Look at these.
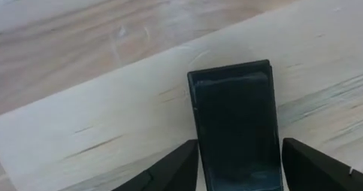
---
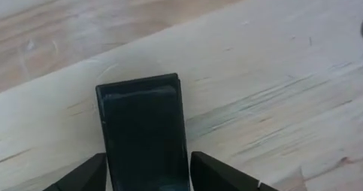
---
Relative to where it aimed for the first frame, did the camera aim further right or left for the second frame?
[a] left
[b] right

b

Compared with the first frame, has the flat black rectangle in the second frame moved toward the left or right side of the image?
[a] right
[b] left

b

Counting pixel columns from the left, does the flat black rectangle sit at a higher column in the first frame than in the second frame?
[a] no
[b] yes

b

